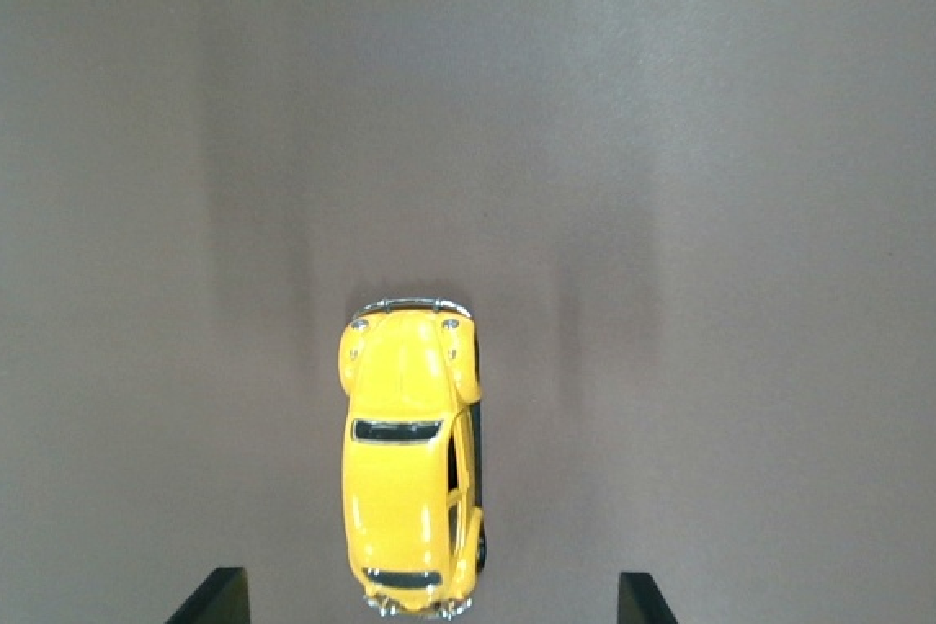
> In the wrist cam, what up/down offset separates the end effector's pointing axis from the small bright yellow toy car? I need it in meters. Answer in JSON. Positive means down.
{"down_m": -0.005}
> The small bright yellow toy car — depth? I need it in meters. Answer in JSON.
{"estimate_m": 0.201}
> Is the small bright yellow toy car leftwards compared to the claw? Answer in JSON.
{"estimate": true}
